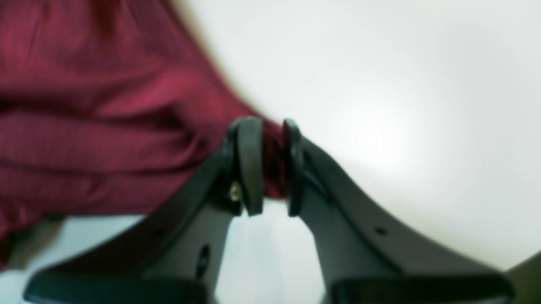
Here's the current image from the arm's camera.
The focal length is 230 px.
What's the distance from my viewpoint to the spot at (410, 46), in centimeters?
16.2 cm
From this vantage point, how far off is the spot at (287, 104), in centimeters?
15.9 cm
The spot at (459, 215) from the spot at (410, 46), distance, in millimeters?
127 mm
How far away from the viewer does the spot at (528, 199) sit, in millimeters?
171 mm
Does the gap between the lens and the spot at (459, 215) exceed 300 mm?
no
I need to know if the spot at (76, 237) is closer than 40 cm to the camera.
yes
